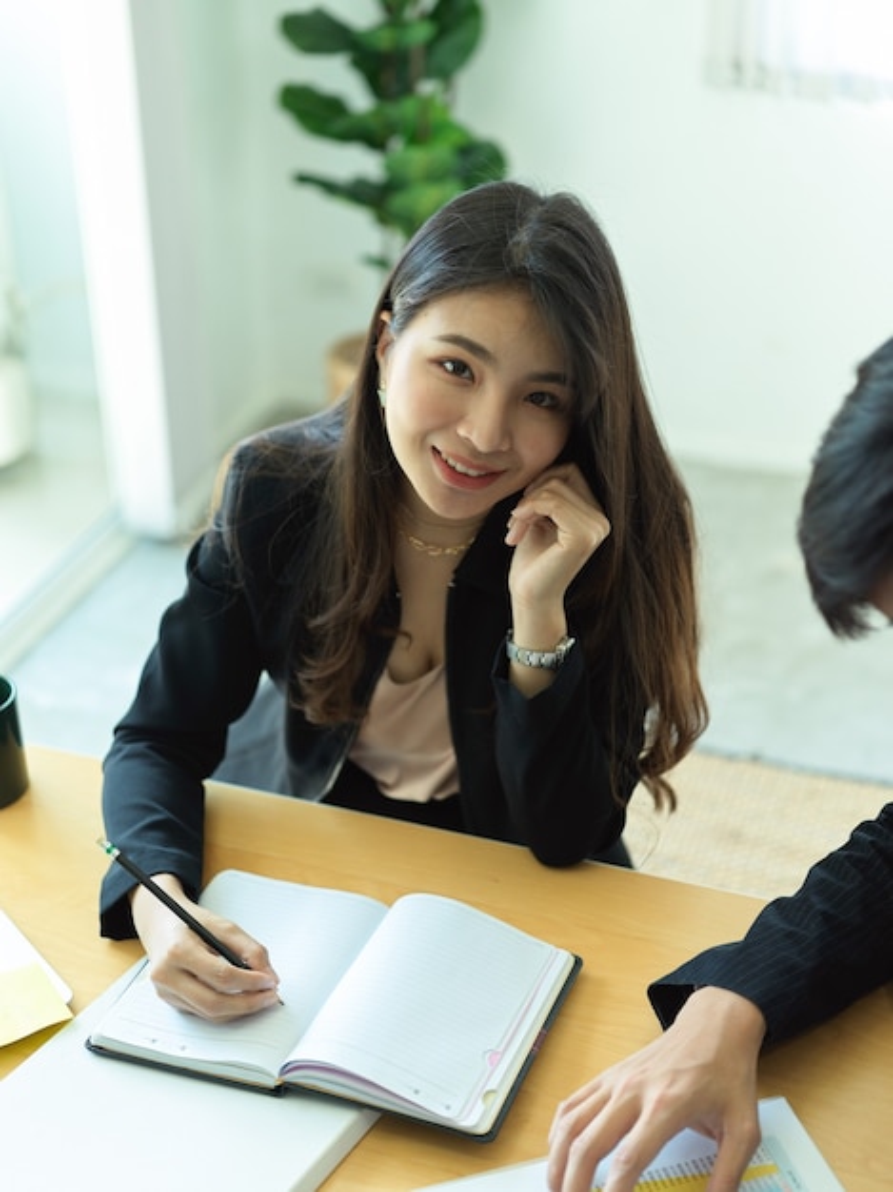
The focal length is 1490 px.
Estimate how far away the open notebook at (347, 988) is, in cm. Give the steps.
Edges: (139, 969), (533, 1059)
Physical size ≈ 31.1 cm
Apparent size = sqrt((533 - 139)^2 + (1059 - 969)^2) = 404 px
Depth = focal length * physical size / apparent size = 1490 * 31.1 / 404 = 114.7 cm
